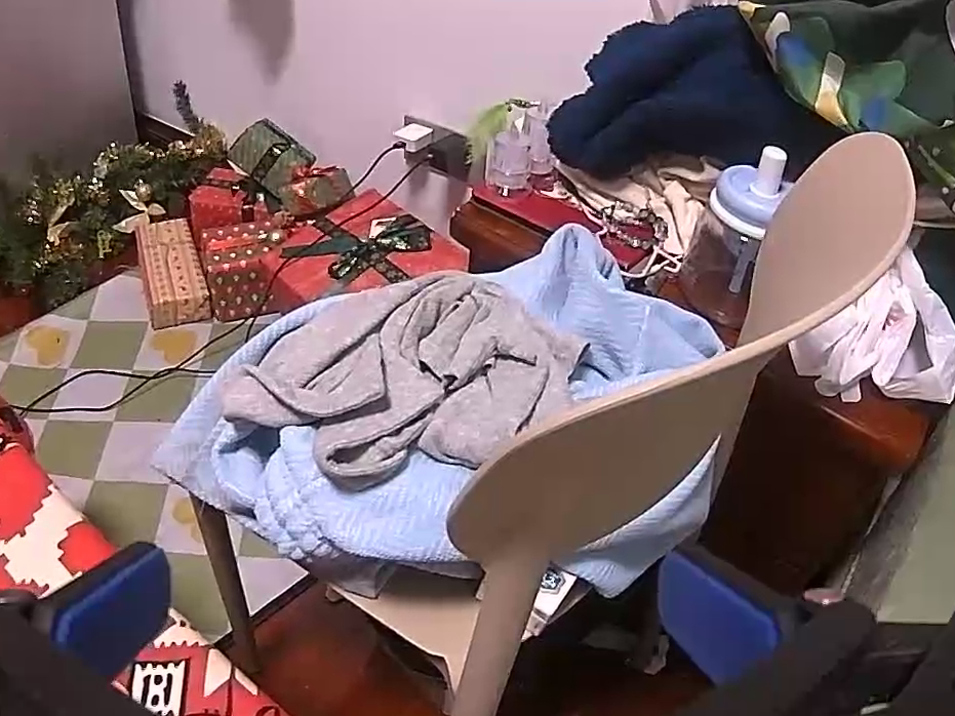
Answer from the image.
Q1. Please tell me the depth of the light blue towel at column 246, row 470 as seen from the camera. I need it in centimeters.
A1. 51.2

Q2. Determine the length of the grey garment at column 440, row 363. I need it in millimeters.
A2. 249

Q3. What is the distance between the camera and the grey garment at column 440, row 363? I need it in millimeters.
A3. 503

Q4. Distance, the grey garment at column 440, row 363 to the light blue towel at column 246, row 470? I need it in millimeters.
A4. 152

